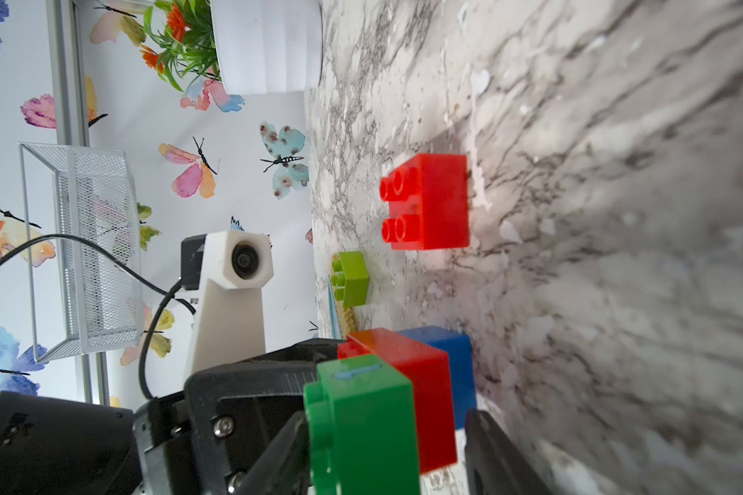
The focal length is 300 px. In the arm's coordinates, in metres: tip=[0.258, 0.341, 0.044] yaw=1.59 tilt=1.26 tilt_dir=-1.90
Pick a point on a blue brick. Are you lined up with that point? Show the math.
Blue brick: at (455, 343)
Where the gripper would land, going straight down: (482, 408)
Gap right in the image ≈ -0.011 m
Gap up in the image ≈ 0.019 m
Image right, in the arm's axes = (cos(yaw), sin(yaw)) = (cos(1.59), sin(1.59)) = (-0.019, 1.000)
Image up, in the arm's axes = (-sin(yaw), cos(yaw)) = (-1.000, -0.019)
Move = gap right * image right + gap up * image up = -0.011 * (-0.019, 1.000) + 0.019 * (-1.000, -0.019) = (-0.019, -0.011) m
New position = tip + move = (0.258, 0.341) + (-0.019, -0.011) = (0.239, 0.330) m
Length of the move = sqrt((-0.019)^2 + (-0.011)^2) = 0.022 m
Lined up (within 0.02 m)? 0.022 >= 0.02, so no
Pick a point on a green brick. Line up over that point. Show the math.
Green brick: at (360, 408)
Where the gripper would land, going straight down: (482, 408)
Gap right in the image ≈ 0.020 m, ignoring height (the point only appears left of the landing spot because of the viewpoint)
Gap up in the image ≈ 0.023 m
Image right, in the arm's axes = (cos(yaw), sin(yaw)) = (cos(1.59), sin(1.59)) = (-0.019, 1.000)
Image up, in the arm's axes = (-sin(yaw), cos(yaw)) = (-1.000, -0.019)
Move = gap right * image right + gap up * image up = 0.020 * (-0.019, 1.000) + 0.023 * (-1.000, -0.019) = (-0.023, 0.020) m
New position = tip + move = (0.258, 0.341) + (-0.023, 0.020) = (0.235, 0.361) m
Length of the move = sqrt((-0.023)^2 + 0.020^2) = 0.030 m
Lined up already (within 0.02 m)? 0.030 >= 0.02, so no
